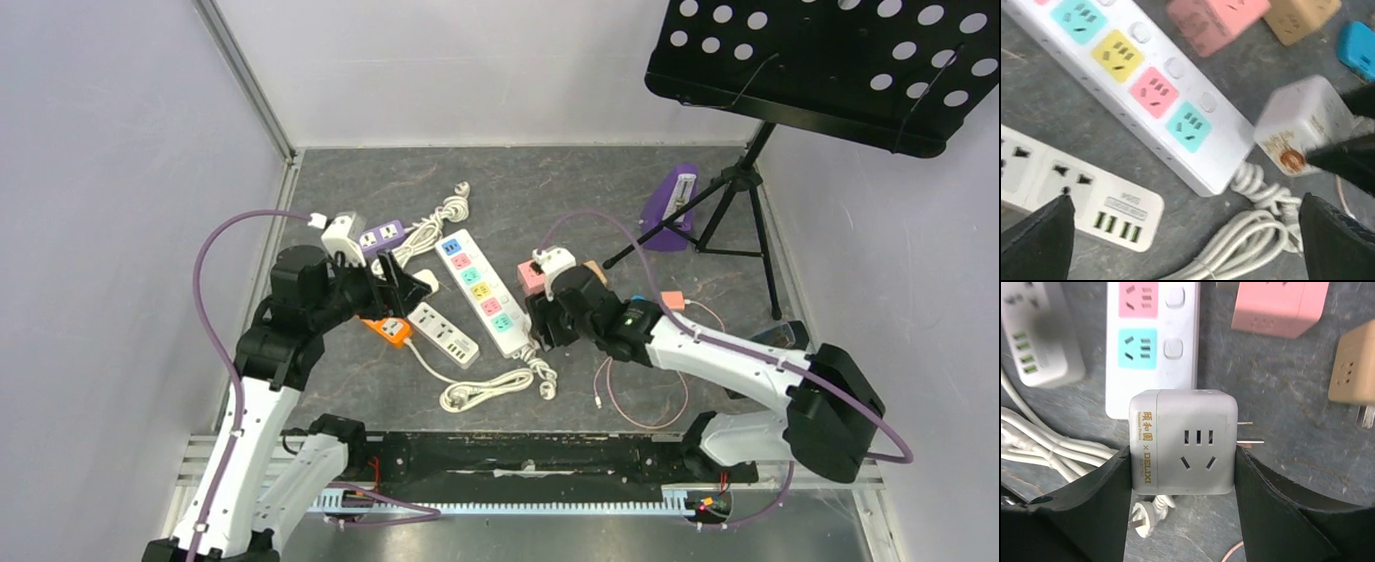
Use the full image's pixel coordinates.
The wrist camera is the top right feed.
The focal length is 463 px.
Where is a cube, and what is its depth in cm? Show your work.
Location: (1299, 118)
Edges: (1270, 158), (1336, 91)
Size in the image = √((1336 − 1270)² + (158 − 91)²) = 94 px
Physical size ≈ 7.5 cm
Distance = focal length × physical size / size in the image = 463 × 7.5 / 94 = 36.9 cm
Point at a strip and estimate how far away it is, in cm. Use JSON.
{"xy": [1087, 28], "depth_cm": 36.5}
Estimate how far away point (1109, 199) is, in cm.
35.3
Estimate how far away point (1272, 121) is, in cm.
36.8
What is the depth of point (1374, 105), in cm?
37.1
